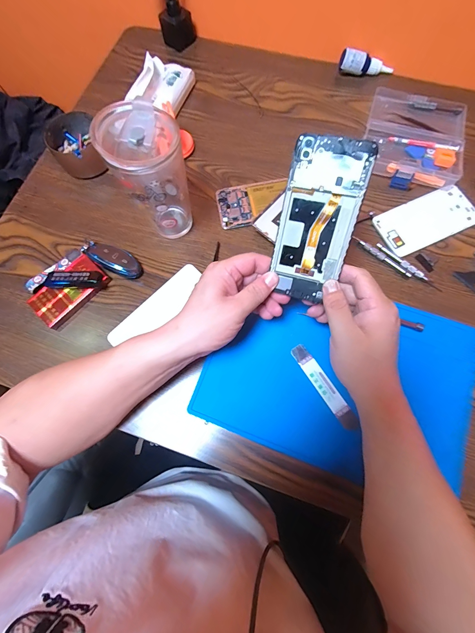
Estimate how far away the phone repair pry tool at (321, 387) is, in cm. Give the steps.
Edge pixels: (295, 346), (355, 430)
True size across the line of sight ≈ 12.8 cm
Size in pixels = sqrt((355 - 295)^2 + (430 - 346)^2) = 103 px
Focal length ≈ 280 px
Distance from the camera = focal length * true size / size in pixels = 280 * 12.8 / 103 = 34.8 cm
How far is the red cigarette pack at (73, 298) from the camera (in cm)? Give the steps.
Edge pixels: (38, 317), (97, 266)
True size across the line of sight ≈ 11.0 cm
Size in pixels = sqrt((97 - 38)^2 + (317 - 266)^2) = 78 px
Distance from the camera = focal length * true size / size in pixels = 280 * 11.0 / 78 = 39.5 cm
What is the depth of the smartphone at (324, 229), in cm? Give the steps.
Edge pixels: (339, 136), (296, 299)
True size across the line of sight ≈ 16.5 cm
Size in pixels = sqrt((339 - 296)^2 + (299 - 136)^2) = 169 px
Distance from the camera = focal length * true size / size in pixels = 280 * 16.5 / 169 = 27.3 cm
